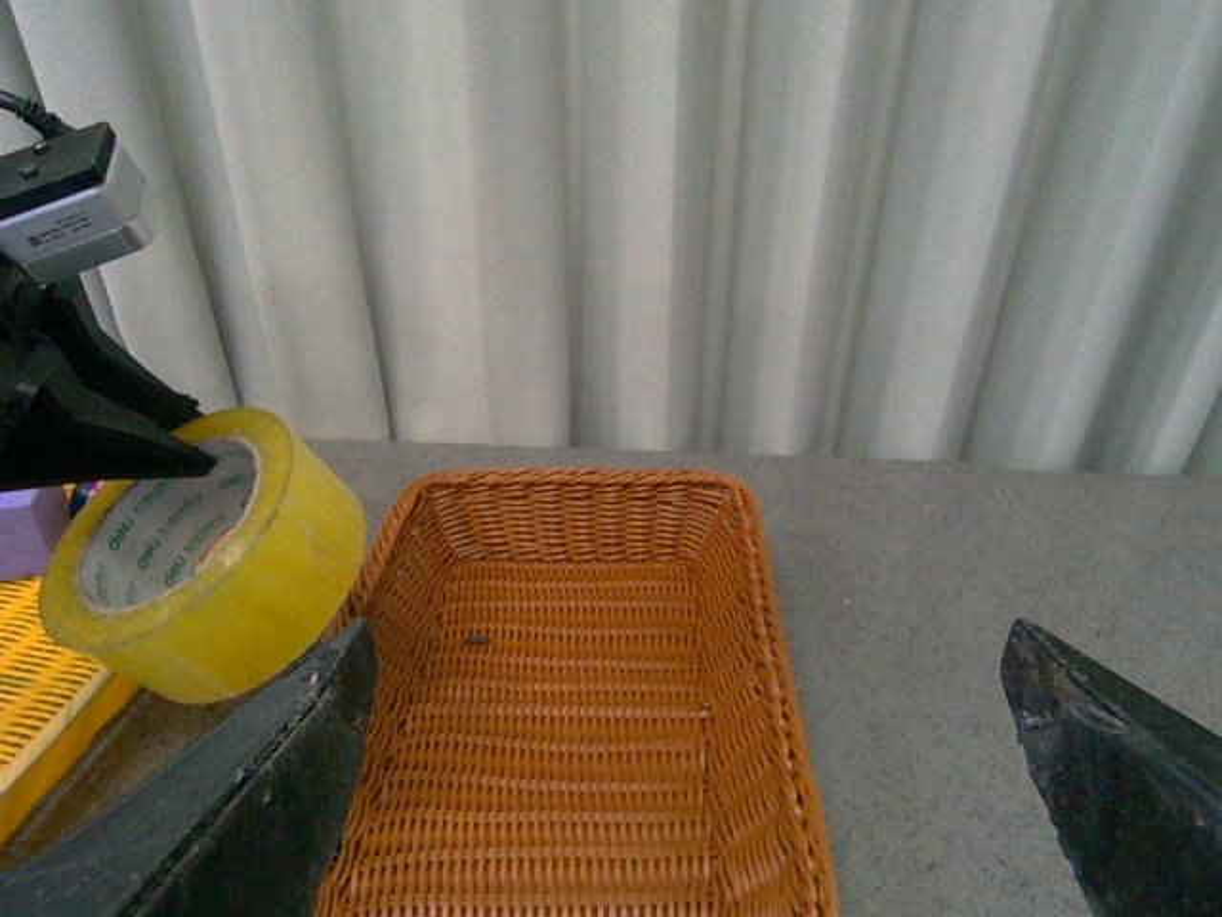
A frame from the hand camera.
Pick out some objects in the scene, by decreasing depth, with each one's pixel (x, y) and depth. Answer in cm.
white curtain: [988, 234], 59.2 cm
purple box: [31, 522], 51.4 cm
yellow plastic basket: [54, 700], 43.5 cm
brown plastic bin: [585, 703], 42.7 cm

